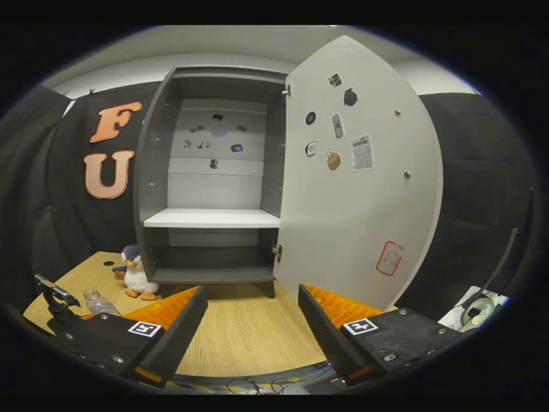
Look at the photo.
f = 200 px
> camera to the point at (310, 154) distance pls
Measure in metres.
Around 0.401 metres.
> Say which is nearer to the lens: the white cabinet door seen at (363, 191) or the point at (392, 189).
The point at (392, 189) is closer to the camera.
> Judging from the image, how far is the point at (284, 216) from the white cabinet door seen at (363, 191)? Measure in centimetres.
The distance is about 30.4 centimetres.
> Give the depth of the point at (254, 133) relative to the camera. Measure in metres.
Depth: 0.810 metres.
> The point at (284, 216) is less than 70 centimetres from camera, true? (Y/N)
Y
